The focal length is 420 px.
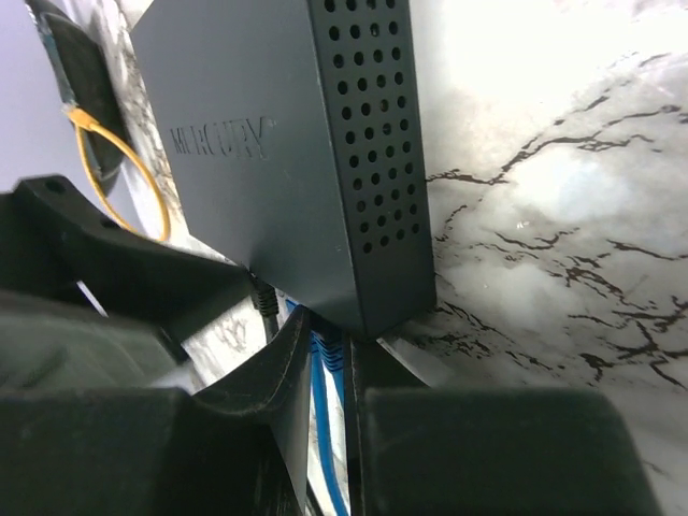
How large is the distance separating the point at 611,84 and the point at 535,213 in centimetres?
2.6

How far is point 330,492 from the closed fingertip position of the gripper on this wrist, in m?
0.117

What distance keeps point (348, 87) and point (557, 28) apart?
3.7cm

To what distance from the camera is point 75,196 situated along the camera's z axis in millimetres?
194

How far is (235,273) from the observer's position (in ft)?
0.536

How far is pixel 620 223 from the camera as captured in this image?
0.227ft

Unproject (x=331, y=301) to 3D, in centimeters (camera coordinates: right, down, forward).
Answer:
(-0.4, 1.1, 11.0)

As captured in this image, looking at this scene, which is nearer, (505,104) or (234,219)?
(505,104)

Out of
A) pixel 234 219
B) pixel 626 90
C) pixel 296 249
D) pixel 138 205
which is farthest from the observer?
pixel 138 205

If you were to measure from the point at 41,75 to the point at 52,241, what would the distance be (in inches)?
19.30

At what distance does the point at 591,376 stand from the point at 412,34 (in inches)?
3.14

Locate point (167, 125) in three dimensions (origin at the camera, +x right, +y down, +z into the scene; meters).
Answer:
(-0.079, -0.059, 0.183)

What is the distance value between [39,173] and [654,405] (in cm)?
68.1

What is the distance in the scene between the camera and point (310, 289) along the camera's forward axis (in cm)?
11.9

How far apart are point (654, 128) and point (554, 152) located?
0.016 m

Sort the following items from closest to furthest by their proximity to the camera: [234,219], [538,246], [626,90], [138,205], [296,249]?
[626,90] → [538,246] → [296,249] → [234,219] → [138,205]

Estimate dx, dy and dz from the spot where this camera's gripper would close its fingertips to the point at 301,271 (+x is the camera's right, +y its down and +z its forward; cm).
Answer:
(-0.7, -1.6, -3.0)

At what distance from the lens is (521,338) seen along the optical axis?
0.095 m

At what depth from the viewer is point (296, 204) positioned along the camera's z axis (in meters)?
0.107

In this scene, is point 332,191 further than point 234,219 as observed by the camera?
No

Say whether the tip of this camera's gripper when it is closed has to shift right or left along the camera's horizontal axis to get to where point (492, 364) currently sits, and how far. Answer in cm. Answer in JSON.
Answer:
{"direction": "right", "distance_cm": 4.3}

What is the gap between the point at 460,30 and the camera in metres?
0.082

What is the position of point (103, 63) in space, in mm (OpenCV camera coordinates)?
(-235, -189, 402)

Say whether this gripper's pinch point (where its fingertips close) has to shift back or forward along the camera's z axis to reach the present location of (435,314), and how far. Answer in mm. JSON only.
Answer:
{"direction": "back", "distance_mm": 31}

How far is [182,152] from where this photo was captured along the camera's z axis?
179 millimetres

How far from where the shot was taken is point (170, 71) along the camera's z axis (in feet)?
0.503

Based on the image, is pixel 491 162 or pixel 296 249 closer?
pixel 491 162
